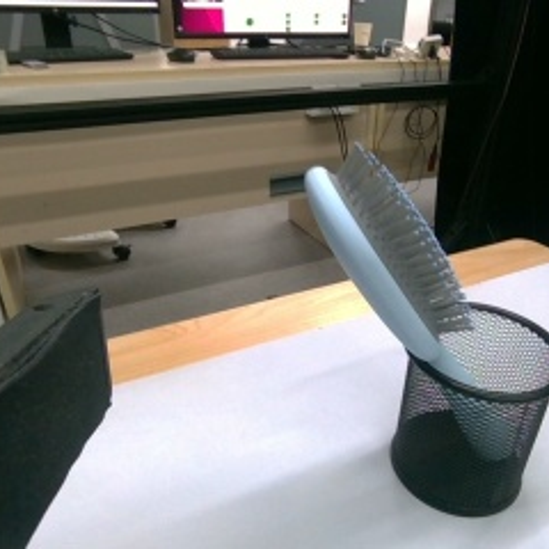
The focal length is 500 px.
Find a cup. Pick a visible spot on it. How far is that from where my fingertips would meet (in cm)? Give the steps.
Where the fingertips would meet: pixel (333, 307), depth ≈ 11.4 cm
Cup: pixel (463, 479), depth ≈ 28.3 cm
Forward = object depth − fingertip depth = 28.3 − 11.4 = 16.9 cm
Right of the fingertips ≈ 8.9 cm
Down from the fingertips ≈ 11.0 cm
Distance = √(forward² + right² + down²) = √(16.9² + 8.9² + 11.0²) = 22.0 cm
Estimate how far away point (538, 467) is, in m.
0.33
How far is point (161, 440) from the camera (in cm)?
34.2
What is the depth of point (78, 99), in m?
1.18
